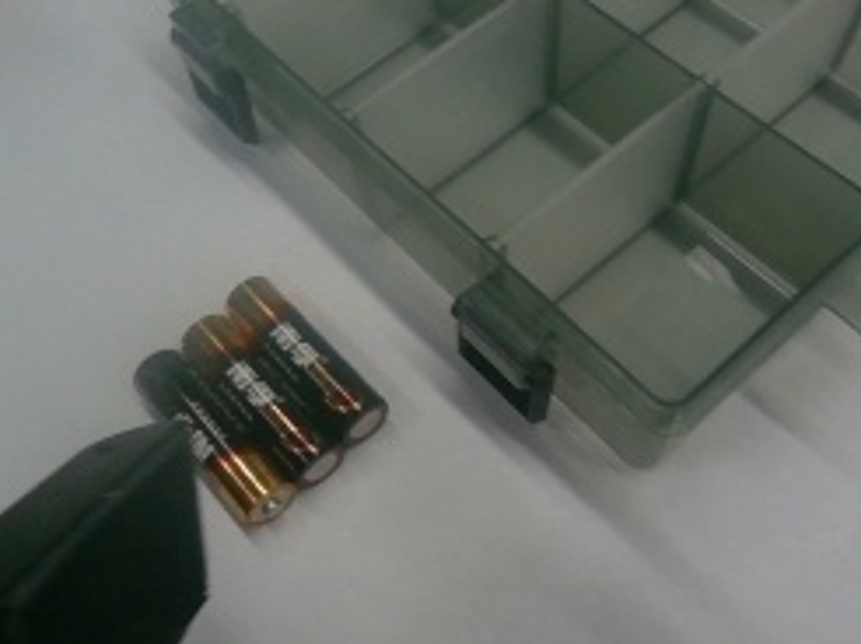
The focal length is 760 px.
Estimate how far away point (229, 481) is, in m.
0.171
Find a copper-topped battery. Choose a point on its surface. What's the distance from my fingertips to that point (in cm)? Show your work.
Where the fingertips would meet: at (527, 464), depth: about 11.2 cm
Copper-topped battery: at (215, 344), depth: about 18.3 cm
Forward = object depth - fingertip depth = 18.3 - 11.2 = 7.1 cm
Right of the fingertips: about -7.0 cm
Down from the fingertips: about -2.4 cm
Distance = sqrt(forward^2 + right^2 + down^2) = sqrt(7.1^2 + (-7.0)^2 + (-2.4)^2) = 10.3 cm
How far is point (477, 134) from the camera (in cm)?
20.5
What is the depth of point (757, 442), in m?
0.178
